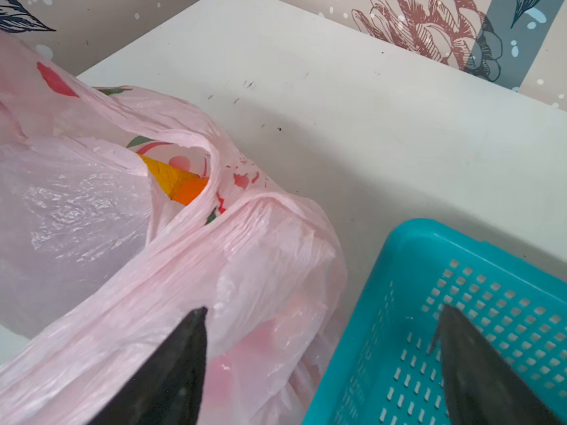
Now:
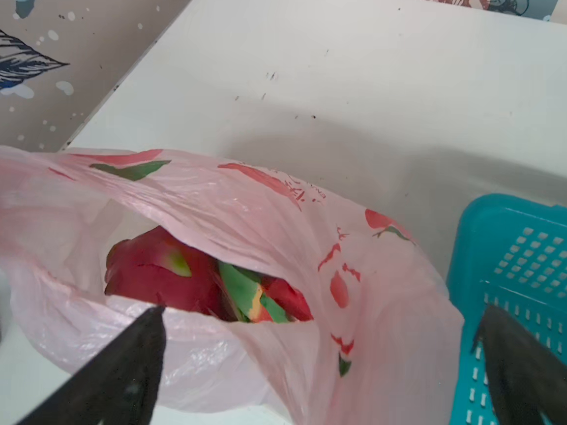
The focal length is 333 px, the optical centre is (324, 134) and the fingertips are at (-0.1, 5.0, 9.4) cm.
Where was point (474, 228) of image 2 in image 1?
[400, 247]
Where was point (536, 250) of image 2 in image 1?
[461, 287]
